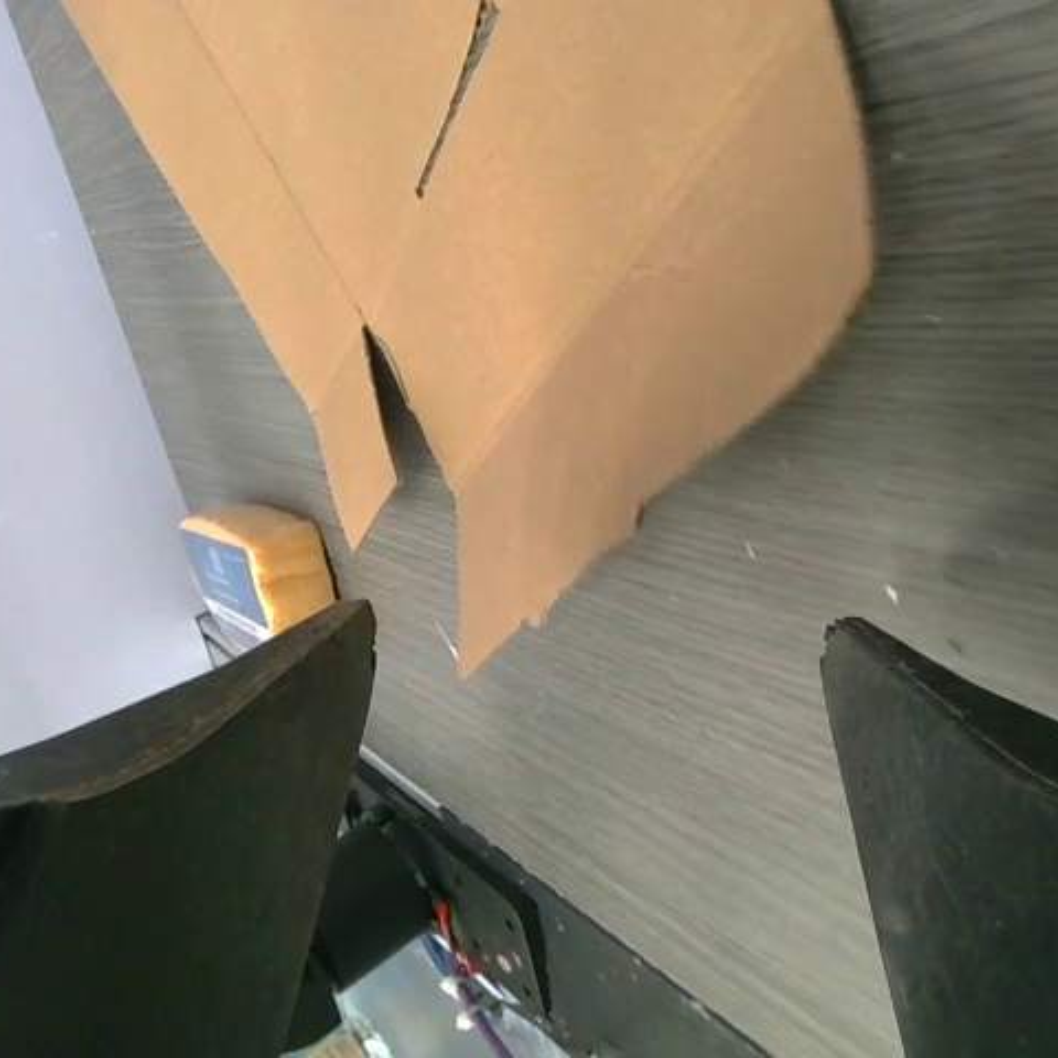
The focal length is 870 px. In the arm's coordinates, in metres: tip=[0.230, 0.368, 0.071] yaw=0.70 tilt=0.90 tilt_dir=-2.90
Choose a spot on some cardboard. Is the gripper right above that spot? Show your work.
Cardboard: at (591, 214)
Where the gripper would land: (788, 532)
Offset right in the picture ≈ -0.059 m
Offset up in the picture ≈ 0.055 m
Picture right, in the arm's axes = (cos(yaw), sin(yaw)) = (cos(0.70), sin(0.70)) = (0.765, 0.644)
Picture up, in the arm's axes = (-sin(yaw), cos(yaw)) = (-0.644, 0.765)
Move = offset right * picture right + offset up * picture up = -0.059 * (0.765, 0.644) + 0.055 * (-0.644, 0.765) = (-0.081, 0.004) m
New position = tip + move = (0.230, 0.368) + (-0.081, 0.004) = (0.149, 0.372) m
Distance to move = sqrt((-0.081)^2 + 0.004^2) = 0.081 m
Lined up (within 0.02 m)? 0.081 >= 0.02, so no
